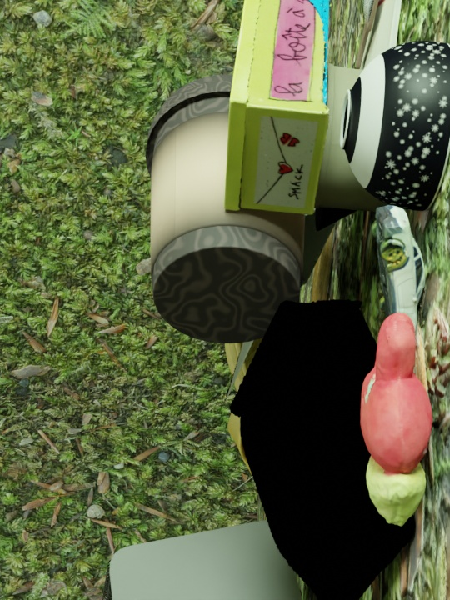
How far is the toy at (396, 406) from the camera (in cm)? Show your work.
Edge pixels: (396, 313), (396, 525)
Physical span ≈ 13.8 cm
Span in the image = 525 - 313 = 212 px
Focal length ≈ 760 px
Depth = focal length · physical span / span in the image = 760 · 13.8 / 212 = 49.5 cm
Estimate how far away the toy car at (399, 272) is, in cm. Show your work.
Edge pixels: (402, 208), (413, 325)
Physical span ≈ 8.6 cm
Span in the image = √((413 - 402)² + (325 - 208)²) = 118 px
Depth = focal length · physical span / span in the image = 760 · 8.6 / 118 = 55.4 cm
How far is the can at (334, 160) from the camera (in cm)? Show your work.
Edge pixels: (356, 69), (349, 209)
Physical span ≈ 12.7 cm
Span in the image = √((356 - 349)² + (209 - 69)²) = 140 px
Depth = focal length · physical span / span in the image = 760 · 12.7 / 140 = 68.9 cm
